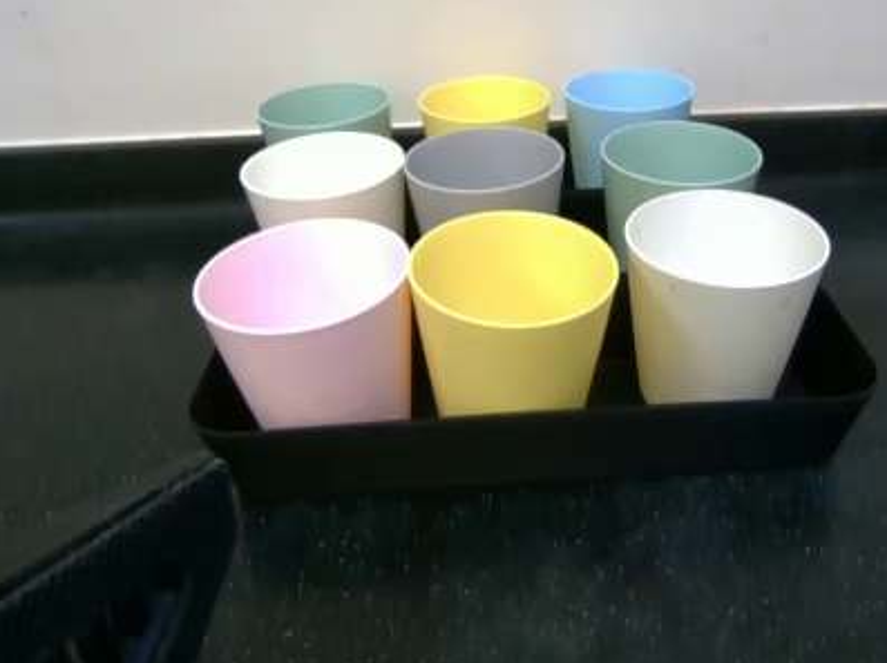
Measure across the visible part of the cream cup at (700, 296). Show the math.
Actual size ≈ 7.0 cm
Edges: (631, 299), (814, 292)
Size in pixels = √((814 - 631)² + (299 - 292)²) = 183 px
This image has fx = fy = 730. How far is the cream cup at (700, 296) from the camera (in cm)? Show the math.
Distance = focal length · actual size / size in pixels = 730 · 7.0 / 183 = 27.9 cm
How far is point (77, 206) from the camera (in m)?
0.514
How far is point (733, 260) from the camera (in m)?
0.328
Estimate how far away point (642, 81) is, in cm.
47.7
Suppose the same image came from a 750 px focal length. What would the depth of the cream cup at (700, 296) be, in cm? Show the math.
Distance = focal length · actual size / size in pixels = 750 · 7.0 / 183 = 28.7 cm
